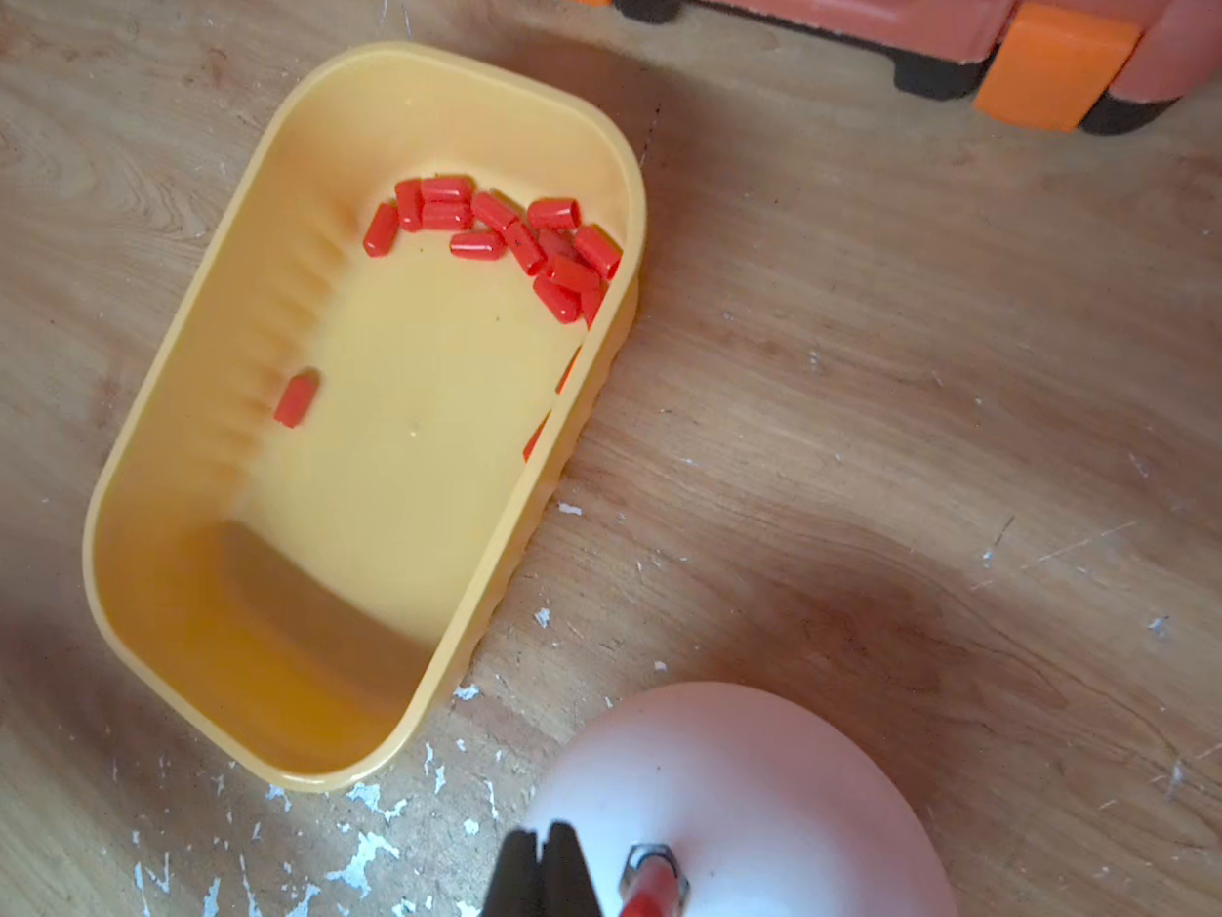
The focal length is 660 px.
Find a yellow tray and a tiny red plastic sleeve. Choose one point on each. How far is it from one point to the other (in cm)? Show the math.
Yellow tray: at (298, 565), depth ≈ 30.8 cm
Tiny red plastic sleeve: at (551, 212), depth ≈ 28.3 cm
Difference in the image plane ≈ 18.7 cm
Depth difference = 30.8 - 28.3 = 2.5 cm
Distance = √(difference in the image plane² + depth difference²) = √(18.7² + 2.5²) = 18.9 cm
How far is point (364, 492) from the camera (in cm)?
30.4
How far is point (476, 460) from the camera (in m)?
0.290
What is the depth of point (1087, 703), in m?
0.218
